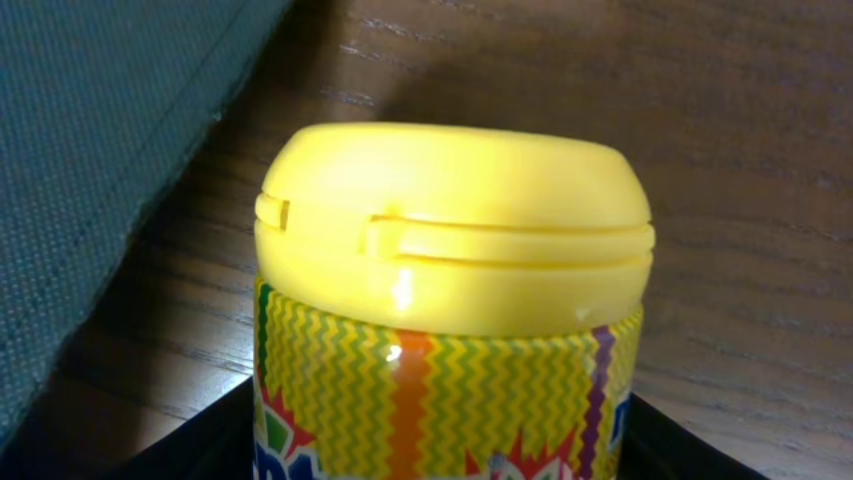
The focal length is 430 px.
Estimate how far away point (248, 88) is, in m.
0.097
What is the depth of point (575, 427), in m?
0.058
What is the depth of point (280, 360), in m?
0.062
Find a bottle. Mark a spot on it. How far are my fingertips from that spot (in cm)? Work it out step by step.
Where the fingertips would meet: at (421, 397), depth ≈ 9.5 cm
Bottle: at (455, 240), depth ≈ 5.5 cm
Forward = object depth - fingertip depth = 5.5 - 9.5 = -4.0 cm
Right of the fingertips ≈ 0.4 cm
Down from the fingertips ≈ -3.5 cm
Total distance = √(forward² + right² + down²) = √((-4.0)² + 0.4² + (-3.5)²) = 5.3 cm
